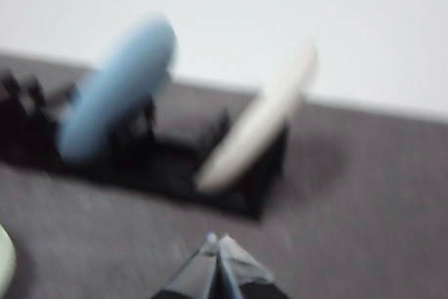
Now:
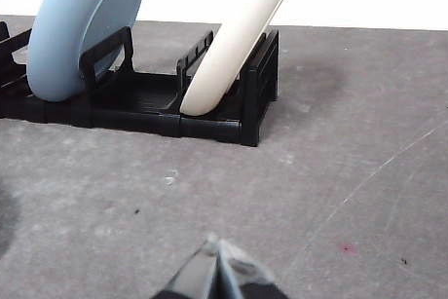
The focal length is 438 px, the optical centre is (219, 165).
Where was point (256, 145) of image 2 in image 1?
[259, 220]
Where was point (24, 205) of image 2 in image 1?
[41, 263]
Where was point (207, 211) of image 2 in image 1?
hidden
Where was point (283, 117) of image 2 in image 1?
[286, 193]
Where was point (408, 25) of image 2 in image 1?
[409, 108]
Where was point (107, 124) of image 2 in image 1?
[123, 187]
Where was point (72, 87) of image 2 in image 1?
[98, 154]
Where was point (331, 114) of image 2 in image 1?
[331, 194]
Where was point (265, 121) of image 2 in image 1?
[269, 195]
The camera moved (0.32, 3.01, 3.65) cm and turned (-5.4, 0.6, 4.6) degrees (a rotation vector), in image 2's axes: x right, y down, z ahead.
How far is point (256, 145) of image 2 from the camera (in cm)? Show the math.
In image 1: (259, 220)
Lens distortion: small
Corrected for the turn = (259, 220) rotated by (5.4, -0.6, -4.6) degrees = (257, 175)
Disparity in y = 175 - 145 = 30 px
Pixels from centre = 175 - 165 = 10 px
Depth = (focal length * move down - pixels from centre * move ahead) / disparity = (438 * 3.01 - 10 * 3.65) / 30 = (1318.38 - 36.5) / 30 = 1281.88 / 30 = 42.7 cm
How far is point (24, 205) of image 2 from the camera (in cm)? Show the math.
In image 1: (41, 263)
Lens distortion: small
Corrected for the turn = (41, 263) rotated by (5.4, -0.6, -4.6) degrees = (46, 235)
Disparity in y = 235 - 205 = 30 px
Pixels from centre = 235 - 165 = 70 px
Depth = (focal length * move down - pixels from centre * move ahead) / disparity = (438 * 3.01 - 70 * 3.65) / 30 = (1318.38 - 255.5) / 30 = 1062.88 / 30 = 35.4 cm
